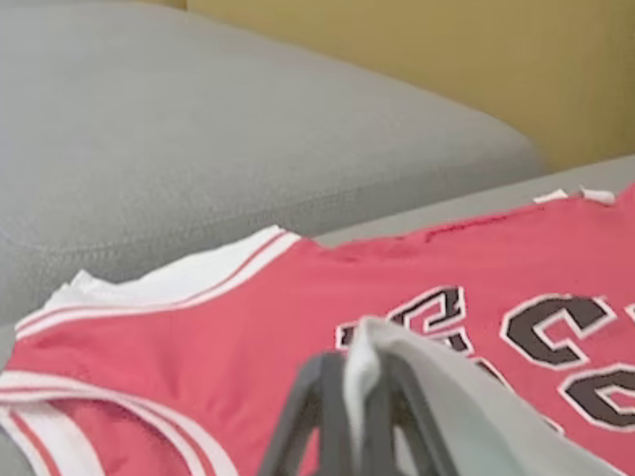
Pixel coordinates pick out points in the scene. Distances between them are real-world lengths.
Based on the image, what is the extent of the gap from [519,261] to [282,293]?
12.5 cm

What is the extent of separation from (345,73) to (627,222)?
1.849 feet

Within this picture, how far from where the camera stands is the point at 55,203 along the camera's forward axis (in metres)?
0.627

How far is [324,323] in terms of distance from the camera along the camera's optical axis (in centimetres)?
36.4

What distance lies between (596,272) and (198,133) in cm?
43.1

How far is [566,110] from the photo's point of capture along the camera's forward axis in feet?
2.739

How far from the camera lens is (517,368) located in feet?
1.051

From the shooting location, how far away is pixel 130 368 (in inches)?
13.32

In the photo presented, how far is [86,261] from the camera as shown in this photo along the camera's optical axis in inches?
22.81

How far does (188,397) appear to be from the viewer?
318 mm

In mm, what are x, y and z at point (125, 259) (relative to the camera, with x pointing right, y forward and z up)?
(-140, 587, -17)

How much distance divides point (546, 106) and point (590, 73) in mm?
63

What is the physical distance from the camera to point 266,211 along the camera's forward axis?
0.641 m

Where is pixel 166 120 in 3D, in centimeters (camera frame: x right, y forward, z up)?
(-14.0, 75.4, 10.8)

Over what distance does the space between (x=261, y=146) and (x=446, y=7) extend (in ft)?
1.223

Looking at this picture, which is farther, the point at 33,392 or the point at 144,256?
the point at 144,256

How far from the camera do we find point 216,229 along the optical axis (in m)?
0.620

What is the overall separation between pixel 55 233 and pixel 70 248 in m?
0.021

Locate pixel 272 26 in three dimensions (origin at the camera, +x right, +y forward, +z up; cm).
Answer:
(-7.2, 134.3, 34.5)
